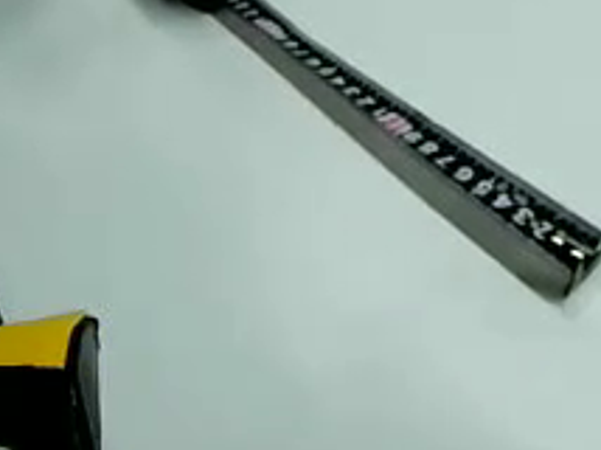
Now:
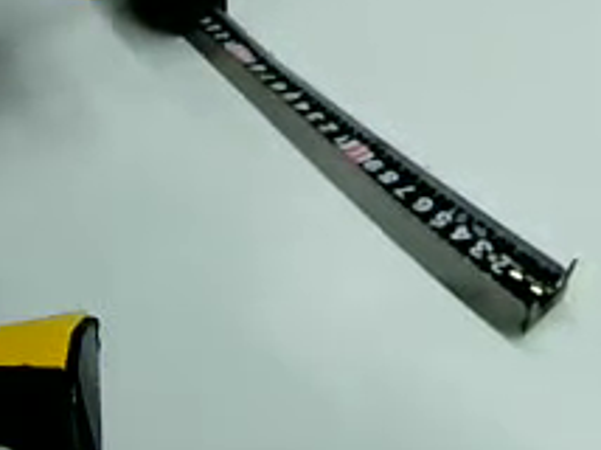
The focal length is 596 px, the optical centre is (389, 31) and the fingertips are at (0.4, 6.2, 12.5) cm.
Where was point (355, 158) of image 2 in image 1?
[394, 130]
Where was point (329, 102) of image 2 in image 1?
[364, 77]
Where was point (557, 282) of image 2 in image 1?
[597, 246]
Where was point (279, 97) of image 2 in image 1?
[313, 72]
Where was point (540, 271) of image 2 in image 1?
[580, 236]
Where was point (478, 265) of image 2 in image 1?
[522, 231]
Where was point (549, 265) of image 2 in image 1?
[588, 230]
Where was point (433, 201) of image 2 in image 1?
[474, 170]
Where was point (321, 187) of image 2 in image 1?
[359, 158]
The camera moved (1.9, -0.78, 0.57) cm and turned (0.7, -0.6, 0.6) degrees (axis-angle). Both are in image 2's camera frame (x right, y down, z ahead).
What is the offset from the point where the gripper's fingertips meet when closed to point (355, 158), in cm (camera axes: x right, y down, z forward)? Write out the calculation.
Match in image 1: (394, 130)
Lens distortion: small
Corrected for the turn = (394, 130) rotated by (-0.7, 0.6, -0.6) degrees = (401, 137)
Shift in x = 401 - 355 = 46 px
Pixels from centre = 401 - 389 = 12 px
Depth = (focal length × move right - pixels from centre × move ahead) / shift = (596 × 1.9 - 12 × 0.57) / 46 = (1132.4 - 6.84) / 46 = 1125.56 / 46 = 24.5 cm
Right of the camera = (x - centre x) × depth / focal length = (355 - 389) × 24.5 / 596 = -1.4 cm
Down from the camera = (y - centre y) × depth / focal length = (158 - 31) × 24.5 / 596 = 5.2 cm
Offset = (right, down, depth) - fingertips = (-1.4, 5.2, 24.5) - (0.4, 6.2, 12.5) = (-1.8, -1.0, 12.0) cm
Would closing now pinch that exact spot? no
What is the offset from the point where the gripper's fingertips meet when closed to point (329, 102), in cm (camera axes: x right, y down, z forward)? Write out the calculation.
Match in image 1: (364, 77)
Lens distortion: small
Corrected for the turn = (364, 77) rotated by (-0.7, 0.6, -0.6) degrees = (371, 85)
Shift in x = 371 - 329 = 42 px
Pixels from centre = 371 - 389 = -18 px
Depth = (focal length × move right - pixels from centre × move ahead) / shift = (596 × 1.9 - (-18) × 0.57) / 42 = (1132.4 - (-10.26)) / 42 = 1142.66 / 42 = 27.2 cm
Right of the camera = (x - centre x) × depth / focal length = (329 - 389) × 27.2 / 596 = -2.7 cm
Down from the camera = (y - centre y) × depth / focal length = (102 - 31) × 27.2 / 596 = 3.2 cm
Offset = (right, down, depth) - fingertips = (-2.7, 3.2, 27.2) - (0.4, 6.2, 12.5) = (-3.1, -3.0, 14.7) cm
Would closing now pinch that exact spot? no
